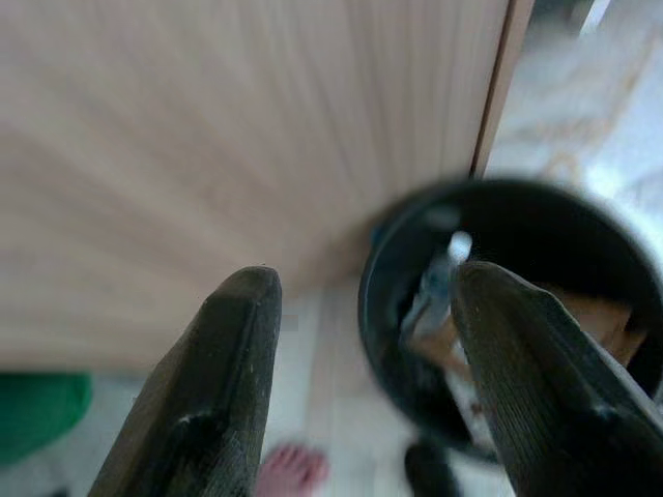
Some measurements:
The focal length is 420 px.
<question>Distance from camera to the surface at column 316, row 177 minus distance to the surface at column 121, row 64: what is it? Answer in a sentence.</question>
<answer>The surface at column 316, row 177 sits deeper in the scene than the surface at column 121, row 64, by 0.166 metres.</answer>
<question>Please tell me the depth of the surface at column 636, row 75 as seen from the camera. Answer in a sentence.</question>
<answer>Along the camera's viewing axis, the surface at column 636, row 75 is 0.732 metres out.</answer>
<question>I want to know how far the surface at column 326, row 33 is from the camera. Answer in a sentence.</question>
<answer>Relative to the camera, the surface at column 326, row 33 sits at a depth of 0.228 metres.</answer>
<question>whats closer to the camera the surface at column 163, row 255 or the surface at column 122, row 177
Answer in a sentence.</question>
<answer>Between the surface at column 122, row 177 and the surface at column 163, row 255, the nearer to the camera turns out to be the surface at column 122, row 177.</answer>
